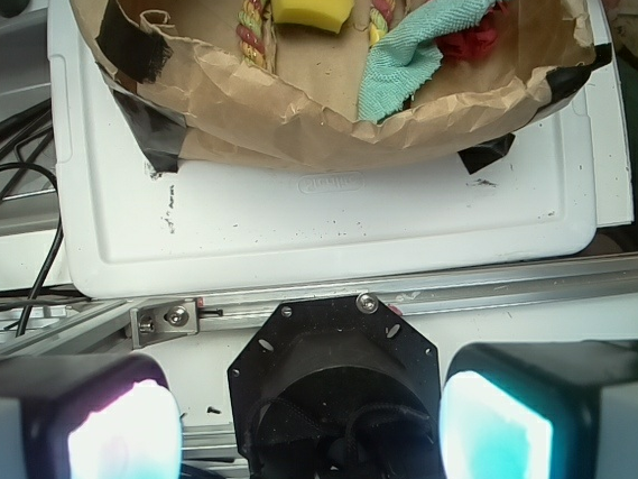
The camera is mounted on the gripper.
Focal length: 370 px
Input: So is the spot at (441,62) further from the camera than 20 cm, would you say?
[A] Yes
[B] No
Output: A
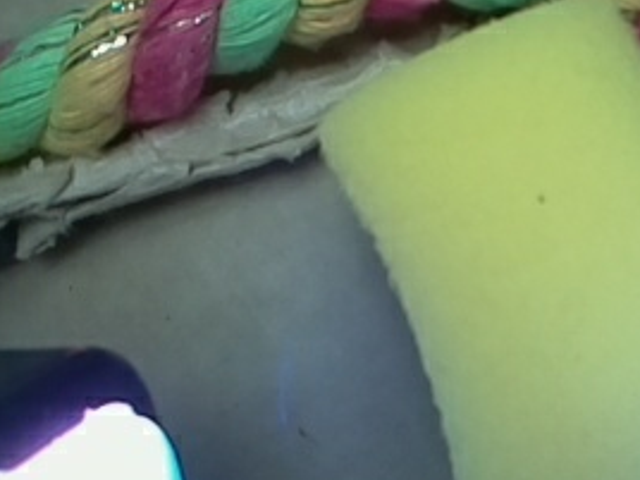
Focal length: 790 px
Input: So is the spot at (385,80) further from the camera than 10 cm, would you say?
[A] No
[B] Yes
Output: A
